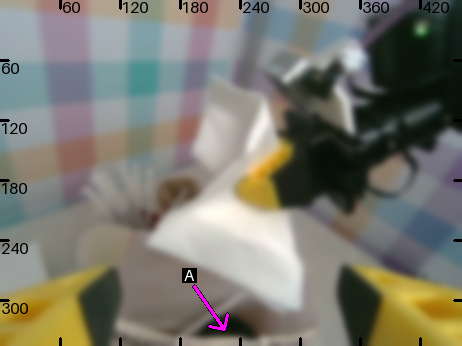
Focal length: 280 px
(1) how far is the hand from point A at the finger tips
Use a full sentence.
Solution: The straight-line distance between the gripper tips and point A is 352 mm.
